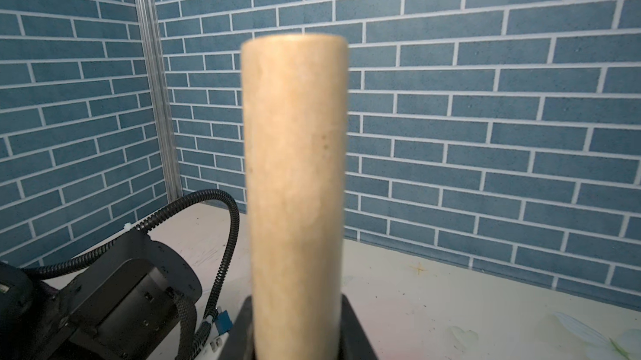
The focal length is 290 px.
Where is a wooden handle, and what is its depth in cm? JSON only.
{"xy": [295, 67], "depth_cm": 5.4}
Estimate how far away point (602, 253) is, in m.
0.466
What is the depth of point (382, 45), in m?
0.542
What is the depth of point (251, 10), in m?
0.647
